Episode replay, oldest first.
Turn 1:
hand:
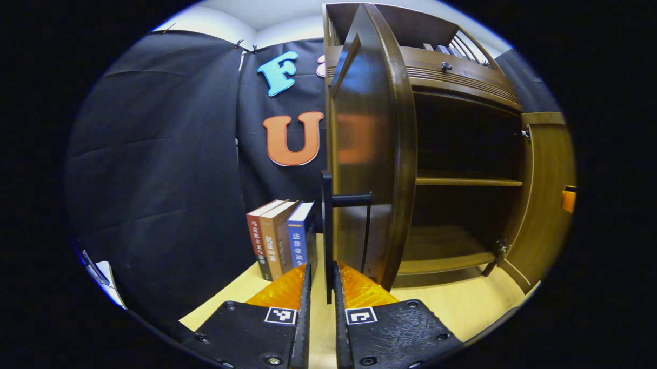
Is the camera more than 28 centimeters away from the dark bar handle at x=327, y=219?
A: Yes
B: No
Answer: B
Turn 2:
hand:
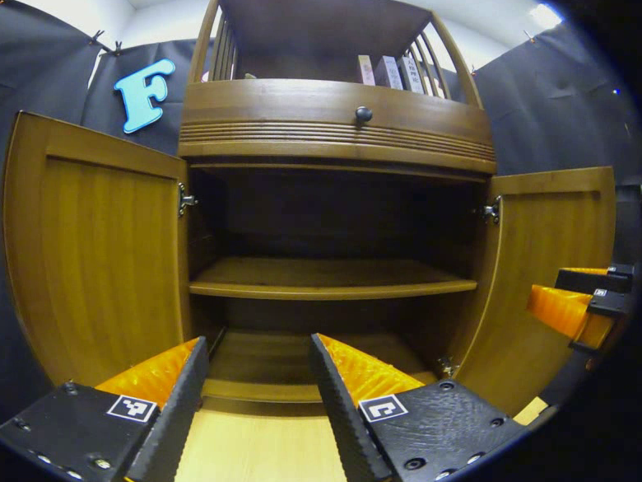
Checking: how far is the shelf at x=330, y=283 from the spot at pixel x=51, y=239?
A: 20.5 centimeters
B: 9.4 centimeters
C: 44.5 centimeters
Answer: C
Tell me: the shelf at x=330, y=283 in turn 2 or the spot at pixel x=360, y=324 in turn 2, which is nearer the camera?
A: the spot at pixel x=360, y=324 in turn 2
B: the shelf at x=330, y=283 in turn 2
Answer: B
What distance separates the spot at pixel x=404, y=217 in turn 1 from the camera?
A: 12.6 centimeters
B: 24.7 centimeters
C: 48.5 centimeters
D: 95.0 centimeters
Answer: A
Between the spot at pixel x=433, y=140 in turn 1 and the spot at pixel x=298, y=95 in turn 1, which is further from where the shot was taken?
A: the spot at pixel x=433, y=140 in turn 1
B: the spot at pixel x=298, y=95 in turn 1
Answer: B
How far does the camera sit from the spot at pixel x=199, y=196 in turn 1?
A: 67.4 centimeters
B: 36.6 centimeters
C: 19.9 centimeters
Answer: A
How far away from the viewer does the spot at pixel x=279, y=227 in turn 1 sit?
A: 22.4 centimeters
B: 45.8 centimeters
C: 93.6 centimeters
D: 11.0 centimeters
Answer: B
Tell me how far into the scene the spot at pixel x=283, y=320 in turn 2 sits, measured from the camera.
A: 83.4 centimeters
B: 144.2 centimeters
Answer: A
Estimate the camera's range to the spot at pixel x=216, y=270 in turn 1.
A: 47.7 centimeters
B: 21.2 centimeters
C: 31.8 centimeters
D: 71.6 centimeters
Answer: D
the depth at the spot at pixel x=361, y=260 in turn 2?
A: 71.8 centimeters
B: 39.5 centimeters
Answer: A
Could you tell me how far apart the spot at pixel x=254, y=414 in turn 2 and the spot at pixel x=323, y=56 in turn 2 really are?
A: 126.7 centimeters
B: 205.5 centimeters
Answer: A
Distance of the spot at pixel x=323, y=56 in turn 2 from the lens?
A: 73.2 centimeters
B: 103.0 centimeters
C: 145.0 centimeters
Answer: A
